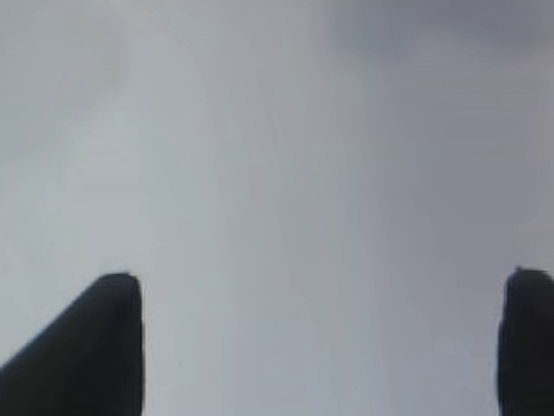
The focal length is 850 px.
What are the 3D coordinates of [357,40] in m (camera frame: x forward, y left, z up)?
(0.245, -0.024, 0.049)

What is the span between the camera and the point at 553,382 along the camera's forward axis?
0.099m

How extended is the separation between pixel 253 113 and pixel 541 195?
0.089 m

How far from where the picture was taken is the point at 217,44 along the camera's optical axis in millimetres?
243

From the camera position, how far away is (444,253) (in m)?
0.254

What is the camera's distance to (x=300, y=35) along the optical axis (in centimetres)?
24.4

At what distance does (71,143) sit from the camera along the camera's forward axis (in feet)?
0.802

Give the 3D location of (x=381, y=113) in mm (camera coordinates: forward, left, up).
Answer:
(248, -31, 28)

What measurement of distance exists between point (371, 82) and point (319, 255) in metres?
0.053

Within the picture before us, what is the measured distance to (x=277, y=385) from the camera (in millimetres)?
256

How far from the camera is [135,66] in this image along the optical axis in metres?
0.242

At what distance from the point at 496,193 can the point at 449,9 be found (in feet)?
0.185

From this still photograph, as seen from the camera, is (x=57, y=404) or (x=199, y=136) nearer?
(x=57, y=404)

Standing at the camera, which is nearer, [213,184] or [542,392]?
[542,392]

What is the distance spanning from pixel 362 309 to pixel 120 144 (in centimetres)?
8.5

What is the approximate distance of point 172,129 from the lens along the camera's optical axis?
0.245 meters

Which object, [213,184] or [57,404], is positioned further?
[213,184]

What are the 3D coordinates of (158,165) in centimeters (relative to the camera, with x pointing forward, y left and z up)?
(24.6, 3.4, 1.2)

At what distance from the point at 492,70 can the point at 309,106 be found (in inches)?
2.20

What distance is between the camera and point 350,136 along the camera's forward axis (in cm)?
24.8
